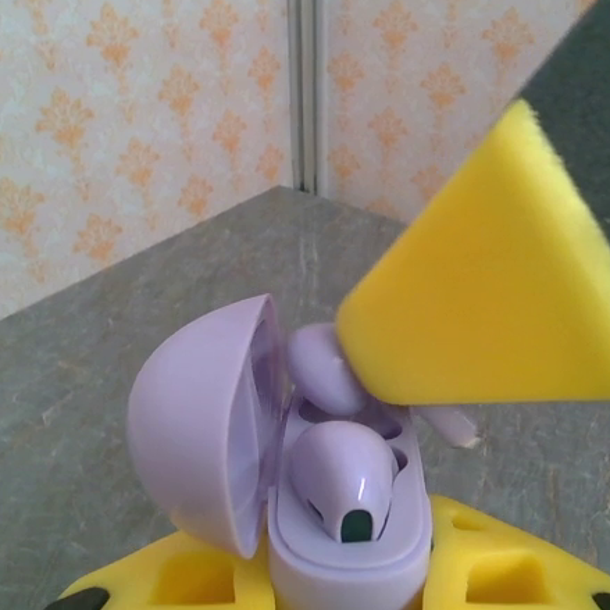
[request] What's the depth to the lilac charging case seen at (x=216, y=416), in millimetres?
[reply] approximately 60 millimetres
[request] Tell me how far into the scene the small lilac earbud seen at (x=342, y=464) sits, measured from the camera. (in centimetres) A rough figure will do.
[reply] approximately 6 centimetres
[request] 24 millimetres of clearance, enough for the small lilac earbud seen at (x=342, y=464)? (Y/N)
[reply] Y
